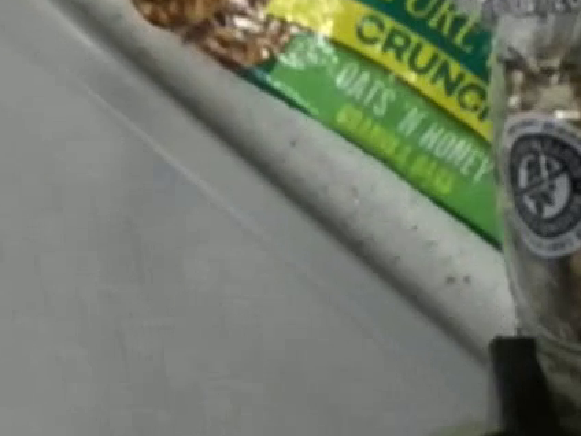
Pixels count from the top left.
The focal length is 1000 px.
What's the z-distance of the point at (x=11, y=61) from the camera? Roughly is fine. I'd say 22 cm.
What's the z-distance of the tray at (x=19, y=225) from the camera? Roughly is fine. I'd say 23 cm.
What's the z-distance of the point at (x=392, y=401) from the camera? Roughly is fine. I'd say 23 cm.
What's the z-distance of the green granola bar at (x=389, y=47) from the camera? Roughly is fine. I'd say 17 cm.
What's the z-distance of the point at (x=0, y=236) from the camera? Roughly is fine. I'd say 24 cm.
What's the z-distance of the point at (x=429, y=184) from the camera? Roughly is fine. I'd say 18 cm.
